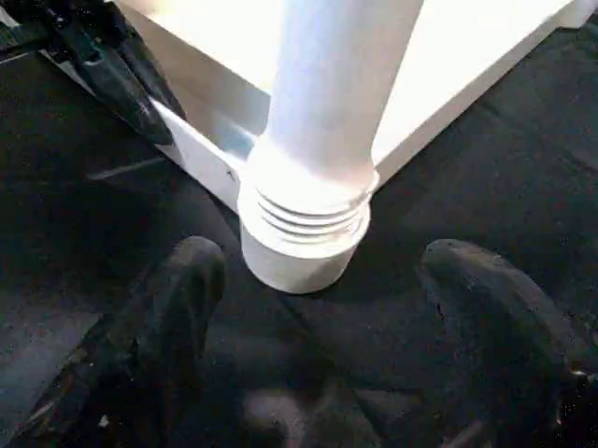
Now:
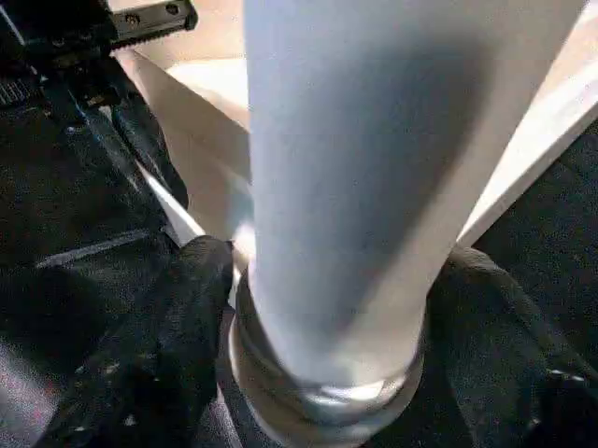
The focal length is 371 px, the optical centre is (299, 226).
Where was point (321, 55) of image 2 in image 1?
out of view
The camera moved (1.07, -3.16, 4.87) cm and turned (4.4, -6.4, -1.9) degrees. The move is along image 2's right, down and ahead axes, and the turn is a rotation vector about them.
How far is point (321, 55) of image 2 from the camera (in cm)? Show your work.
Match in image 1: out of view, so can't triangulate
Estimated depth ≈ 4.1 cm
